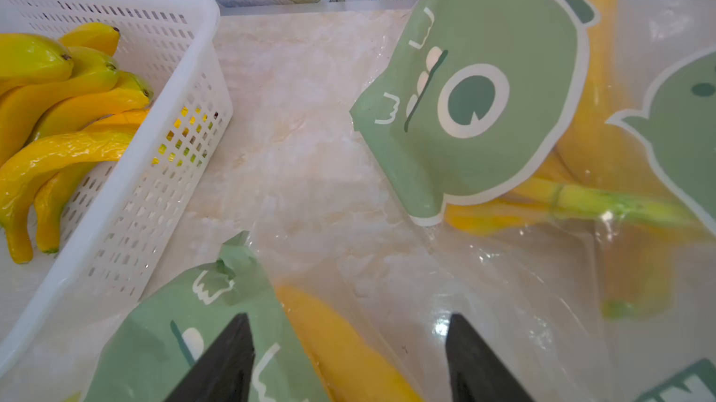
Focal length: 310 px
Q: The yellow banana at [93, 35]: nearer than 20 centimeters to the end effector's fingertips? Write 1 for yes and 0 for no.
A: 0
